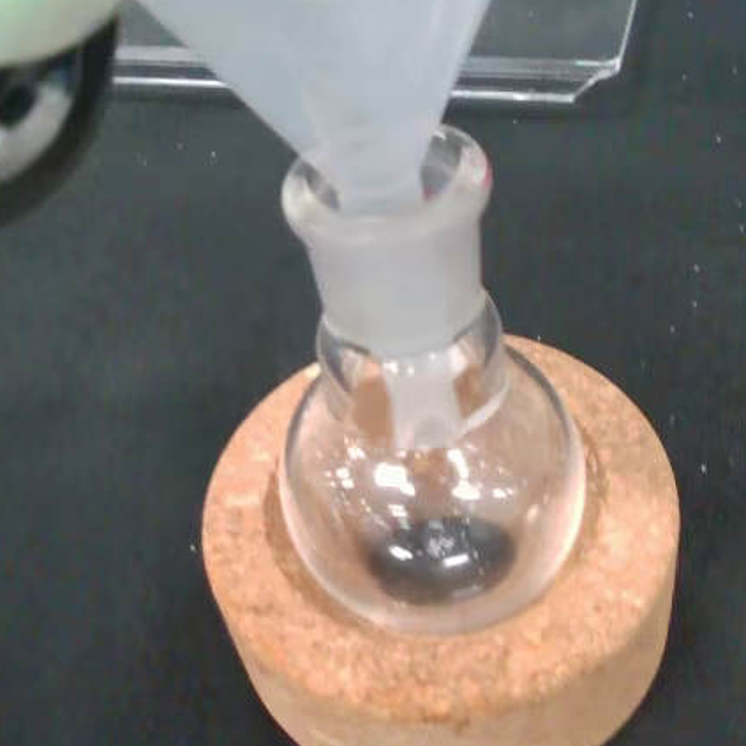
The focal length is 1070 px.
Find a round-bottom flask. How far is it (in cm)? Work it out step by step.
Location: (438, 531)
Endpoints: (294, 416), (532, 363)
Size in the image = √((532 - 294)² + (416 - 363)²) = 244 px
Real size ≈ 3.8 cm
Distance from the camera = focal length · real size / size in the image = 1070 · 3.8 / 244 = 16.7 cm
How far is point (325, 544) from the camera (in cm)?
16.4
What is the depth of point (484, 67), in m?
0.307
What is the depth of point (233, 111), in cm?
31.5
